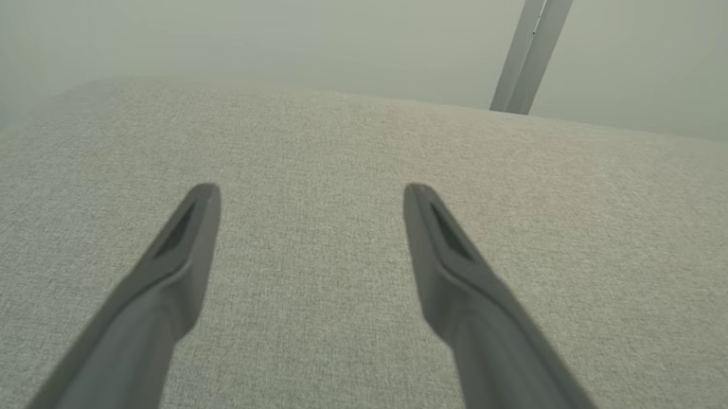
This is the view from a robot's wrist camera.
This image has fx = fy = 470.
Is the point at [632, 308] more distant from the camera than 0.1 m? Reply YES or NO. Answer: YES.
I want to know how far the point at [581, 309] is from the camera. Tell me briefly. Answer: I'd say 0.293 m.
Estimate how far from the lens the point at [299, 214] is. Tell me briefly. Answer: Somewhere near 0.314 m.
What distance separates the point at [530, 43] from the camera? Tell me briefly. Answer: That's 0.813 m.
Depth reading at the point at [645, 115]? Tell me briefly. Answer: That's 0.897 m.
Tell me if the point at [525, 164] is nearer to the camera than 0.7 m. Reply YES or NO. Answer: YES.
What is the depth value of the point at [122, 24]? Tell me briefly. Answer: 0.734 m, roughly.
